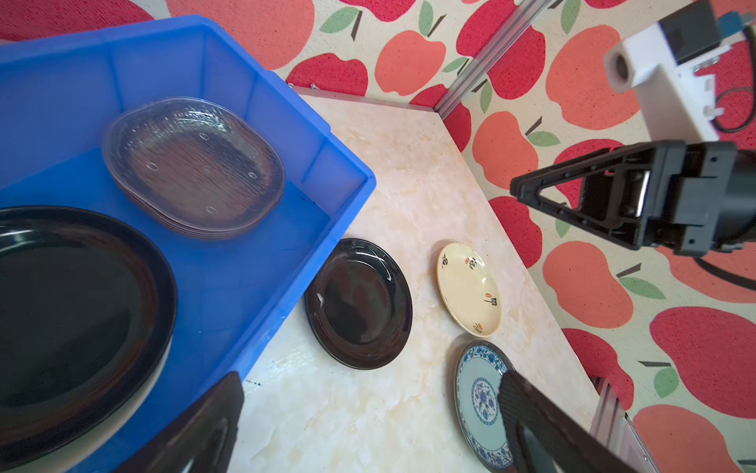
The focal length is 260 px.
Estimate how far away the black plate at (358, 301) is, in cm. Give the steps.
Real size: about 14.4 cm
Opposite edges: (330, 354), (394, 261)
Size in the image = sqrt((394 - 330)^2 + (354 - 261)^2) = 113 px
Depth = focal length * real size / size in the image = 260 * 14.4 / 113 = 33.1 cm
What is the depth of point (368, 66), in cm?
53.0
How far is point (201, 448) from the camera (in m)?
0.07
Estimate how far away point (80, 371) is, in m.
0.18
